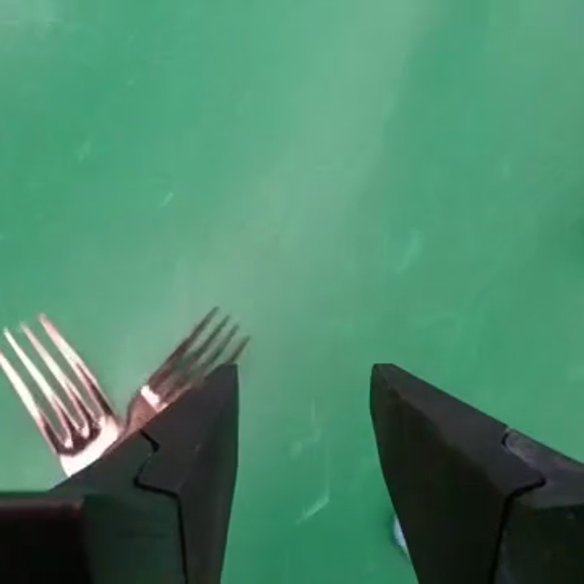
With the gripper as reference, the metal-tined fork located at <85, 432> sits to the left.
Ignoring sideways offset, the metal-tined fork located at <85, 432> is ahead of the fingertips along the tool axis by 7 cm.
